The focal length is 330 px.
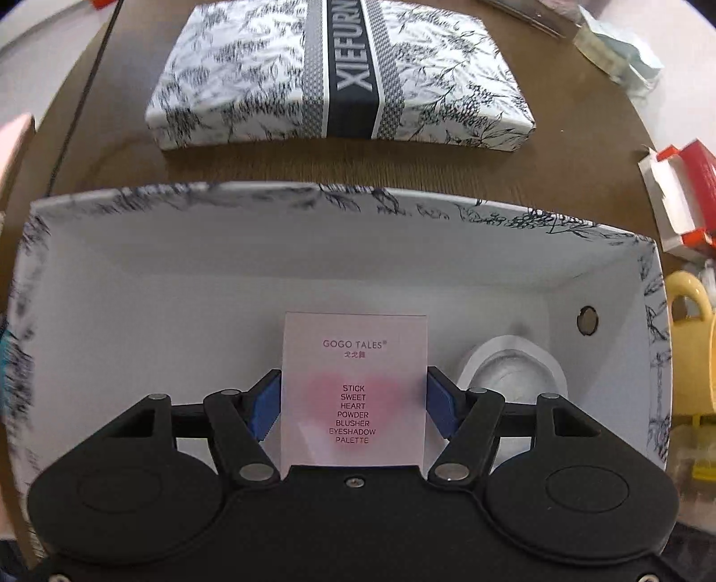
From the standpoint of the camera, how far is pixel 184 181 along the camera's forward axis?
7.64 inches

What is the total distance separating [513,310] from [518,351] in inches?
1.43

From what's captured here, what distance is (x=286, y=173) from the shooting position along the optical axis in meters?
0.204

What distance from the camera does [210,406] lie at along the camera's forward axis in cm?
8.2

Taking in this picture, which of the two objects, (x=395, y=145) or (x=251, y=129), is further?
(x=395, y=145)

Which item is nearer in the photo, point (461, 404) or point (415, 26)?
point (461, 404)

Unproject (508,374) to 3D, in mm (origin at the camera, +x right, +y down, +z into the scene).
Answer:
(87, 45, 169)

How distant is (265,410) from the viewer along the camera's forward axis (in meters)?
0.106

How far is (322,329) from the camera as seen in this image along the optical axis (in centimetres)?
13.5

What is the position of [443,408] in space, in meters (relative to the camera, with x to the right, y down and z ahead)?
(0.031, 0.040, 0.107)

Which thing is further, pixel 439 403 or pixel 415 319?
pixel 415 319

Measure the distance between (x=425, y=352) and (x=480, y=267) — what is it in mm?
68

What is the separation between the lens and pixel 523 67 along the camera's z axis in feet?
0.884

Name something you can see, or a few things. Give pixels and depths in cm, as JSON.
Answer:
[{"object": "round white case", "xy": [515, 372], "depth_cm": 16.9}, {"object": "pink palette box", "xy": [354, 390], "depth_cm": 12.6}]

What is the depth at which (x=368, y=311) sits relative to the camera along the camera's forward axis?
18.7 centimetres

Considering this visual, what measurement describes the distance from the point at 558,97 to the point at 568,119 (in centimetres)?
3.3

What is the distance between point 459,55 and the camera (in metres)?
0.205

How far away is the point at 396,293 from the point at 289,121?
5.11 inches
